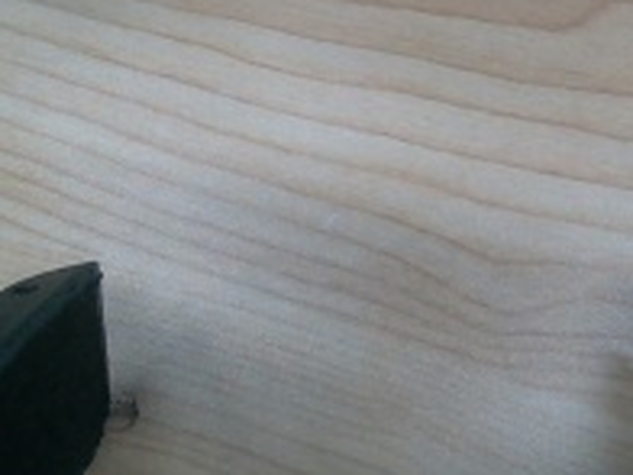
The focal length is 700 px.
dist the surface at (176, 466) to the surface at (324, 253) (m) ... 0.040
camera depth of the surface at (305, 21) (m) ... 0.139
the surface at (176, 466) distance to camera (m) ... 0.097
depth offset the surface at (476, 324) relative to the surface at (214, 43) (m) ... -0.030
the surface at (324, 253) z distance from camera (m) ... 0.113
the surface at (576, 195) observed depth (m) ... 0.118
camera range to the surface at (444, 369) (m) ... 0.103
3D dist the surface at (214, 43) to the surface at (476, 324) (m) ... 0.073
